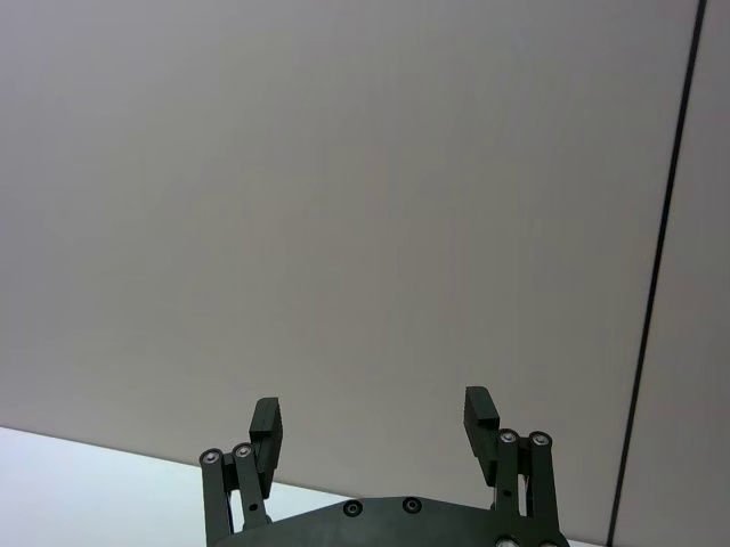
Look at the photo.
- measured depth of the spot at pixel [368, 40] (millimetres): 285
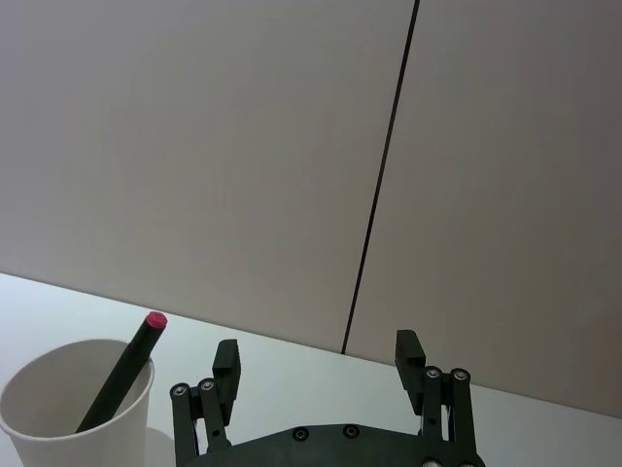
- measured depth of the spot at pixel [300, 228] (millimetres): 406
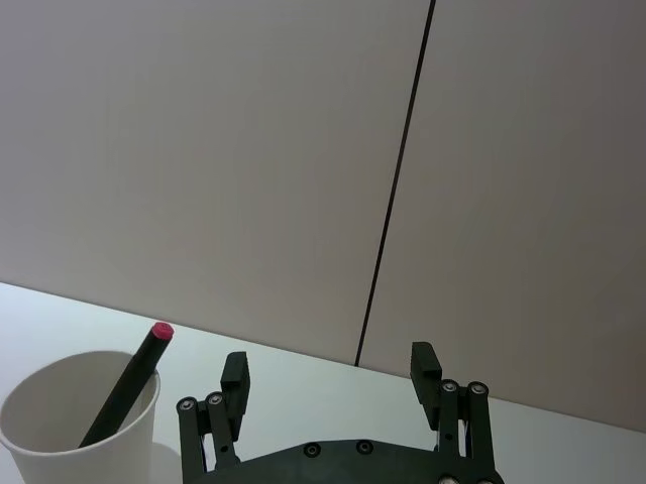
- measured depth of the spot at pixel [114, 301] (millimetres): 485
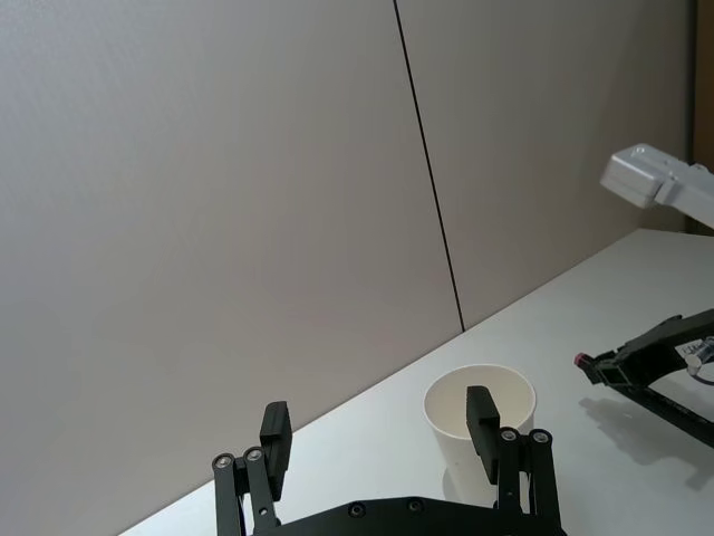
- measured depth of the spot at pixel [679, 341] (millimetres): 298
